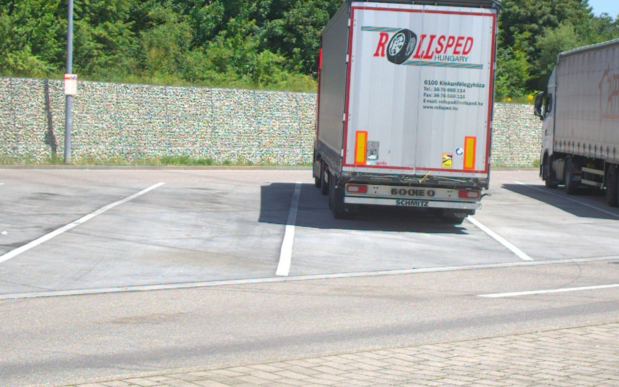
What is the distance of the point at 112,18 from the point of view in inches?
2090

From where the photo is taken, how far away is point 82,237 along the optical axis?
23.0m

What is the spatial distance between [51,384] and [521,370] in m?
2.97

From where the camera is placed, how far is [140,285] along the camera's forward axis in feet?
57.0

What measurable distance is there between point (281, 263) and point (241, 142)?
3308 centimetres

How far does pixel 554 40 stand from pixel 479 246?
46971 mm

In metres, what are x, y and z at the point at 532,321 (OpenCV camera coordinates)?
(1.98, 1.13, 13.96)

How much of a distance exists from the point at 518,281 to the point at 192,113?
34.3 meters

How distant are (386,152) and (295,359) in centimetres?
1570

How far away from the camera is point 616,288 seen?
702 inches

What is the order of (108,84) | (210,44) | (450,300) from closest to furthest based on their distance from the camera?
(450,300) → (108,84) → (210,44)

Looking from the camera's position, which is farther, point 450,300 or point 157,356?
point 450,300

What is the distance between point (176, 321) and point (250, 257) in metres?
7.56

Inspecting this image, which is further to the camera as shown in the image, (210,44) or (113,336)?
(210,44)

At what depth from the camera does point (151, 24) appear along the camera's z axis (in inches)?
2214

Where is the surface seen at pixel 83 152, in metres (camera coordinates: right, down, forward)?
(-6.91, -1.26, 47.96)

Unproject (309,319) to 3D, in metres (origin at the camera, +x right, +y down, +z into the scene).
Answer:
(0.01, 1.11, 13.97)

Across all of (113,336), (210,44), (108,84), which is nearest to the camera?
(113,336)

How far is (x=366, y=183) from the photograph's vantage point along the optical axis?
28644mm

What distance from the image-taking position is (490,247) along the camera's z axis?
24.2 metres

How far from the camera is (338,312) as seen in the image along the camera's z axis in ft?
48.3

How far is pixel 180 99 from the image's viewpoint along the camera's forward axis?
51.8 meters

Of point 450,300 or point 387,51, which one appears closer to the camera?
point 450,300
